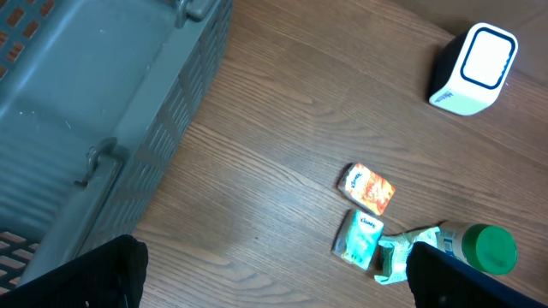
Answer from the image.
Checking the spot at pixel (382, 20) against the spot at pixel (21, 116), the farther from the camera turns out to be the spot at pixel (382, 20).
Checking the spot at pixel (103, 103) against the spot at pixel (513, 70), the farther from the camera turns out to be the spot at pixel (513, 70).
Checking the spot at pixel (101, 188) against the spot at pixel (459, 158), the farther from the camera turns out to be the spot at pixel (459, 158).
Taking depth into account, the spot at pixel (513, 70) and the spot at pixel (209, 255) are 0.655 meters apart.
